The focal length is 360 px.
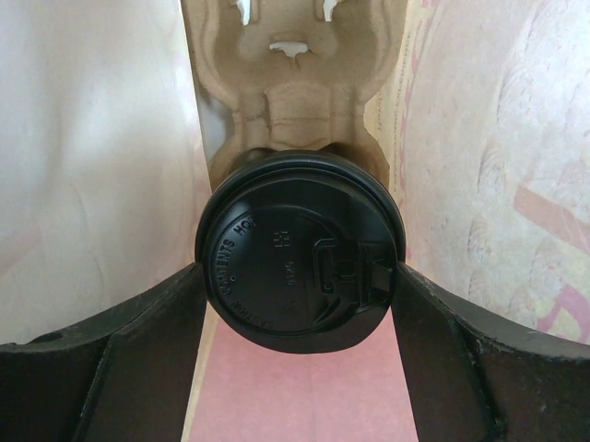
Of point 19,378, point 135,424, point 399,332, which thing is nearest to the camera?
point 19,378

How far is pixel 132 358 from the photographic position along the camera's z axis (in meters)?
0.079

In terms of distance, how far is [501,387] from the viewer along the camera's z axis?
0.064 m

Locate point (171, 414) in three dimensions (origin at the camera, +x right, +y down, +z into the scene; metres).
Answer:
(-0.037, 0.054, 0.103)

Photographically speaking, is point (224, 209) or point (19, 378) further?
point (224, 209)

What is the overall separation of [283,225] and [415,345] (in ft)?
0.202

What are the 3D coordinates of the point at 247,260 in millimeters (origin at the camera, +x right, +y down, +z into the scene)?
(-21, 13, 141)

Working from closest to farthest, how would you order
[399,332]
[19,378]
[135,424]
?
[19,378] → [135,424] → [399,332]

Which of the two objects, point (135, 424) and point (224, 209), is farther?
point (224, 209)

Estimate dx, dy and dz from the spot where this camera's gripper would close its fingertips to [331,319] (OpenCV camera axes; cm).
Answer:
(1.3, 2.0, 0.1)

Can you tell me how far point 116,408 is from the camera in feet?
0.237

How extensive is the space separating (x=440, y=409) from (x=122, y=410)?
0.076 metres

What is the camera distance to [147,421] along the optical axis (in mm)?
87

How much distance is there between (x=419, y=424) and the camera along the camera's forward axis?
108mm

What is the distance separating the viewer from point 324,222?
0.136m

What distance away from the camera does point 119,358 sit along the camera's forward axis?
73 millimetres

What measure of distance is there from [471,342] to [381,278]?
0.066m

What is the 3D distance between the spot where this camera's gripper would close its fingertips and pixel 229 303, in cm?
3.2

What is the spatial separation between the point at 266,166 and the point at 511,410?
0.103m

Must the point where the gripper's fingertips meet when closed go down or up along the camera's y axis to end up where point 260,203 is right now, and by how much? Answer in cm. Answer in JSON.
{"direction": "up", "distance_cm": 2.7}

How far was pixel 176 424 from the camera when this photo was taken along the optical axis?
106mm

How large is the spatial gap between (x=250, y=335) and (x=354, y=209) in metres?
0.072

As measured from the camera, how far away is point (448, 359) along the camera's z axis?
0.285ft

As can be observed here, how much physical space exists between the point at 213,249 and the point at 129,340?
63 mm

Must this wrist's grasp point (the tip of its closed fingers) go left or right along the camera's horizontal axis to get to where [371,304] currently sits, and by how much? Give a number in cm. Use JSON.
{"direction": "right", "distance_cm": 2.9}

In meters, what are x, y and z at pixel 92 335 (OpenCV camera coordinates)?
(-0.044, 0.023, 0.075)

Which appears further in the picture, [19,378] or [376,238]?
[376,238]
